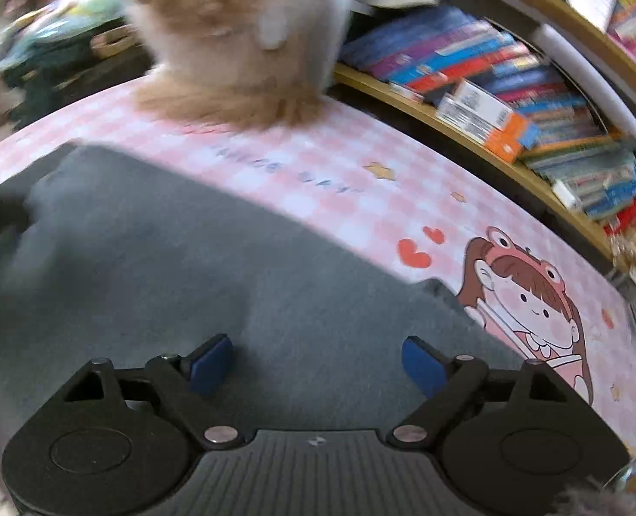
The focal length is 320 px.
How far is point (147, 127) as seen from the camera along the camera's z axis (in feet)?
0.960

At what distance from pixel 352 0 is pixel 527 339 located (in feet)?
1.653

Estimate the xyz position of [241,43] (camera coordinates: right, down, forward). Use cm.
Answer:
(-8.8, -24.9, 30.5)

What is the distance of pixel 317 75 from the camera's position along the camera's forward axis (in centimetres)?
45.8

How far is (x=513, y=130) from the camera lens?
1.322ft

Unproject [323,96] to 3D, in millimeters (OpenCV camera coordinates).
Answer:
(9, -256, 463)

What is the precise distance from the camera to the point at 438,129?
0.451 meters

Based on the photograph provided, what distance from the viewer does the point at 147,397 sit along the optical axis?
7.3 cm

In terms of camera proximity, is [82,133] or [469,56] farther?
[469,56]

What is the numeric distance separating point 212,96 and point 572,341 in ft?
1.620

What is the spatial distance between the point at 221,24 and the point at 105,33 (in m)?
0.294

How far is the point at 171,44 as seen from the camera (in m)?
0.307

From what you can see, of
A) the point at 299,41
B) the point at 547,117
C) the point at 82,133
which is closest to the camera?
the point at 82,133

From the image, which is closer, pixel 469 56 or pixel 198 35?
pixel 198 35

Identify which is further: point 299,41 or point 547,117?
point 547,117

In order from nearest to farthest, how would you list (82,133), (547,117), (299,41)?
(82,133) → (299,41) → (547,117)

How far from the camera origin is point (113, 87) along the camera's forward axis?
34.5 cm

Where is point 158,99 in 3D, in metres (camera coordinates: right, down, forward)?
(-0.193, -0.194, 0.322)

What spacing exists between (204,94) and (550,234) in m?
0.535

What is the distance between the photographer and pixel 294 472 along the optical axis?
46 millimetres

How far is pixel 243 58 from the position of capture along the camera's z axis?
317 millimetres

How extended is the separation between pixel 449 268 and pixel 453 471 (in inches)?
9.85

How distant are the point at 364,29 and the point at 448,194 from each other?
0.347 m
